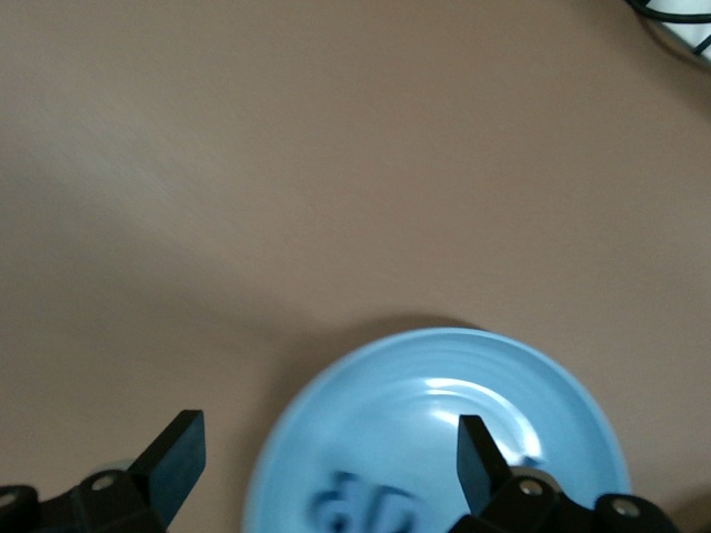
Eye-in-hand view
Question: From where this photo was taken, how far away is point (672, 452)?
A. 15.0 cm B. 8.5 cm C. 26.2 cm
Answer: C

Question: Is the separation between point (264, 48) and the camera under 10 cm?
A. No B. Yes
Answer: A

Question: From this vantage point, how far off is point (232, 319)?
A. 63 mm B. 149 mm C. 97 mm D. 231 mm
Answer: D

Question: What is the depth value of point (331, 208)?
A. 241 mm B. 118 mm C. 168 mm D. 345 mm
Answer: A

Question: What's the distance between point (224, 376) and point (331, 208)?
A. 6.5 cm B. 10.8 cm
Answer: B

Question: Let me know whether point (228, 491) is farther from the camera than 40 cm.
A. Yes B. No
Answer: B

